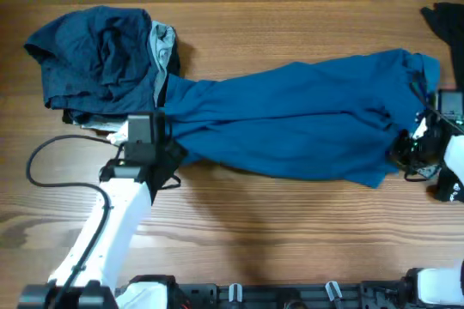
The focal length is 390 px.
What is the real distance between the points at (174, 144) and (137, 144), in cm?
13.0
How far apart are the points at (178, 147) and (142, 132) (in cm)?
13.4
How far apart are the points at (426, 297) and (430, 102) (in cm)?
34.1
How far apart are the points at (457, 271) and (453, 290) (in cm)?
3.1
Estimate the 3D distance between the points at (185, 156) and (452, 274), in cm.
50.3
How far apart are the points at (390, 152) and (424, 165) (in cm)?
6.9
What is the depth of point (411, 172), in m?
0.806
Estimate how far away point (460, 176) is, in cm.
58.1
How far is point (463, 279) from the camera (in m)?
0.495
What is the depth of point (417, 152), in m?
0.742
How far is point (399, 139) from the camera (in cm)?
79.0
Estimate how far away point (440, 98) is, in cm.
69.5
